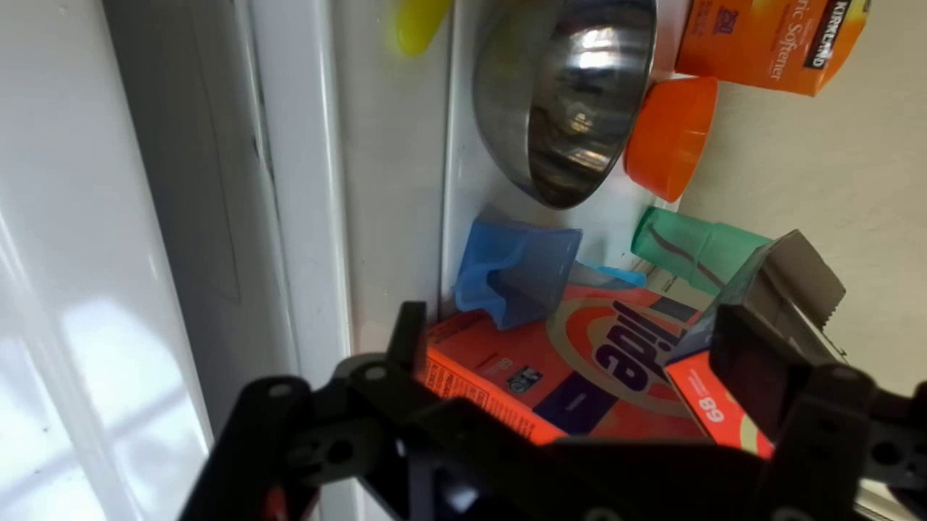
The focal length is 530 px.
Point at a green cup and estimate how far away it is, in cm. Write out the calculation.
Location: (699, 248)
Opposite edges: (687, 280), (707, 222)
Size in pixels = sqrt((707 - 687)**2 + (280 - 222)**2) = 61 px
Physical size ~ 7.6 cm
Distance from the camera = focal length * physical size / size in pixels = 530 * 7.6 / 61 = 66.0 cm
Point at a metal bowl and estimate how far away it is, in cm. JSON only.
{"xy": [565, 64], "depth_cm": 26.3}
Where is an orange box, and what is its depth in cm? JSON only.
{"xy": [773, 44], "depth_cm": 46.3}
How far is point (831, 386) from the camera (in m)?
0.111
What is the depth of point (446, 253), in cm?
31.8
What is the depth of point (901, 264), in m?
0.719
